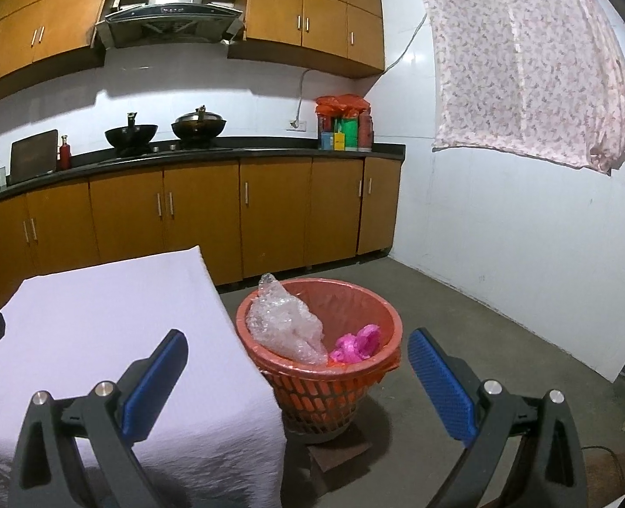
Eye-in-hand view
Which one is less deep in the scene, the surface at (193,38) or the surface at (380,102)? Reply in plain English.
=> Between the surface at (380,102) and the surface at (193,38), the nearer to the camera turns out to be the surface at (193,38).
From where this photo was taken, how far away is the surface at (469,301) in metres? A rough figure will do. Reply in plain English.
=> Relative to the camera, the surface at (469,301) sits at a depth of 1.4m.
What is the direct line distance between the surface at (413,49) and the surface at (380,102) in metres? A rough figure will do. Reply in plain English.
=> The real-world distance between the surface at (413,49) and the surface at (380,102) is approximately 0.5m.
For this image, determine the depth of the surface at (310,68). Use metres. A rough figure will do. Reply in plain English.
=> The depth of the surface at (310,68) is 1.7m.
Estimate the distance between the camera and the surface at (351,112). Use metres. A rough figure will do. Reply in plain English.
=> The surface at (351,112) lies at roughly 1.7m from the camera.
